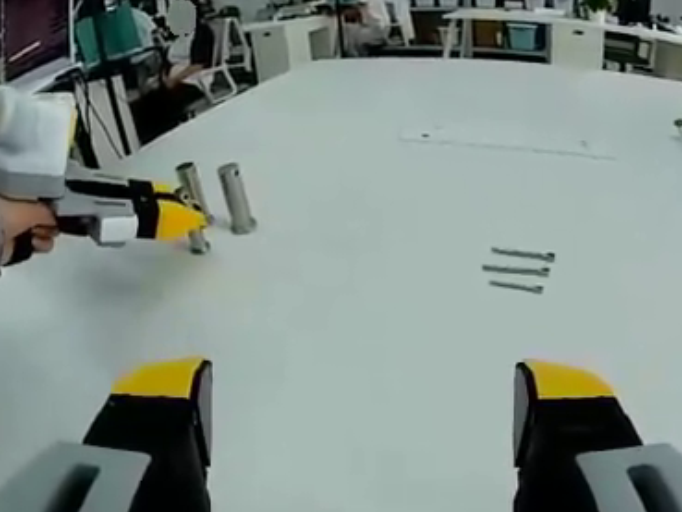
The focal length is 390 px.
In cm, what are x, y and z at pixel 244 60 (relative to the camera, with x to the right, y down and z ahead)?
(-92.8, -183.7, 331.5)

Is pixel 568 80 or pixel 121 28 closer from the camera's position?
pixel 568 80

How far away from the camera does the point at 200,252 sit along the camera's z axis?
342 mm

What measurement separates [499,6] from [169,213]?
512.2 cm

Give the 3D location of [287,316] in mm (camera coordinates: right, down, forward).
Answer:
(-37, 43, 269)

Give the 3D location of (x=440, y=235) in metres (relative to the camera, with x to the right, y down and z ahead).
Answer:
(0.084, -0.016, 0.323)

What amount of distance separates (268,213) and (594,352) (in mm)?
310

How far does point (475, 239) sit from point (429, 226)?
44 millimetres

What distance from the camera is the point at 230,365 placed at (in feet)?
0.782

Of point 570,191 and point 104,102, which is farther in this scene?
point 104,102

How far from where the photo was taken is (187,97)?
2229mm

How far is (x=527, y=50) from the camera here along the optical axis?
3786mm

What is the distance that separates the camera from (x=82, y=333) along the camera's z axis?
264mm

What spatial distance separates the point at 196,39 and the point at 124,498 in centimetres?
276.1

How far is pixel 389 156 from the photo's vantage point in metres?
0.460

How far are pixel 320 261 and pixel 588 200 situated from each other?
0.878ft

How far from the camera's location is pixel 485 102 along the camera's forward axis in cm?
60.0

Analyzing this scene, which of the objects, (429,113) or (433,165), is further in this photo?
(429,113)

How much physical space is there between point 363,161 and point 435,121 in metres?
0.165

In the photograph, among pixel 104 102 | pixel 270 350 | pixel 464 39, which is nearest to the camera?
pixel 270 350

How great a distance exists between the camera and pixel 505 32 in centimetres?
389.0

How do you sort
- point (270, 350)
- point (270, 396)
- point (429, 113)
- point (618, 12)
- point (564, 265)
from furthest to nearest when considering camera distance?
1. point (618, 12)
2. point (429, 113)
3. point (564, 265)
4. point (270, 350)
5. point (270, 396)

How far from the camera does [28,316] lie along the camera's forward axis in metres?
0.279
